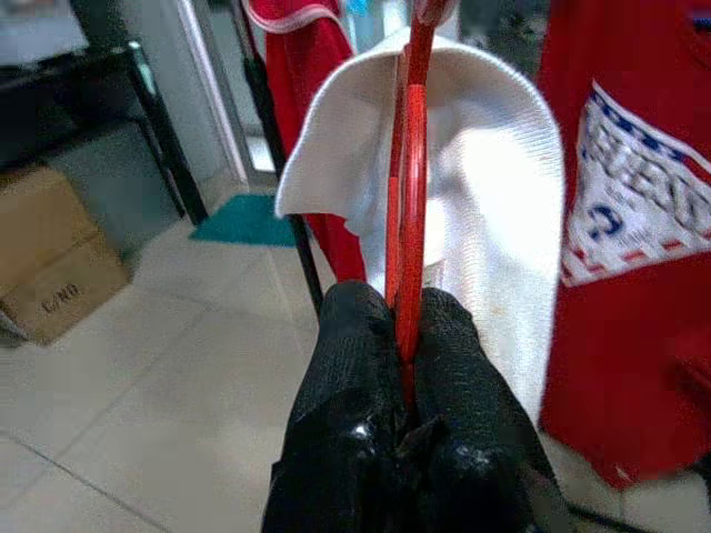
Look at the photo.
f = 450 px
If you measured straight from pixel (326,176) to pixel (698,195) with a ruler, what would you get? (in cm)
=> 37.3
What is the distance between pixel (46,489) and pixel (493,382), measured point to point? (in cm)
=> 119.0
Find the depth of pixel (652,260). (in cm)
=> 43.2
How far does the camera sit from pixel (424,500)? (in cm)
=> 6.2
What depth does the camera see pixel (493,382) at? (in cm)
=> 6.4
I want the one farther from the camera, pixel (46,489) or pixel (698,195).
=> pixel (46,489)
